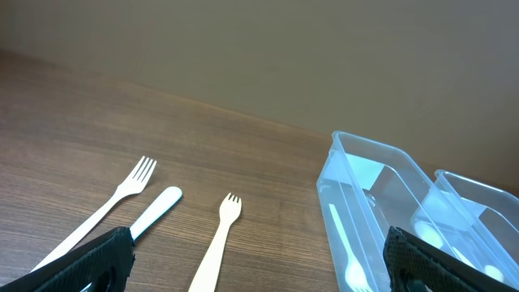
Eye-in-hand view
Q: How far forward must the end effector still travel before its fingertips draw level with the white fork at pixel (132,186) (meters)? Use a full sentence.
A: The approach depth from the fingertips to the white fork at pixel (132,186) is about 0.203 metres.
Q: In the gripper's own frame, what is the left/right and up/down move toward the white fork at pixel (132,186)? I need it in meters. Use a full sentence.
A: The alignment correction needed for the white fork at pixel (132,186) in the tool frame is 0.159 metres left and 0.117 metres down.
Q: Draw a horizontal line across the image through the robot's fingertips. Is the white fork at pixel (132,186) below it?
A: No.
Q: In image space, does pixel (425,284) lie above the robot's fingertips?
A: No.
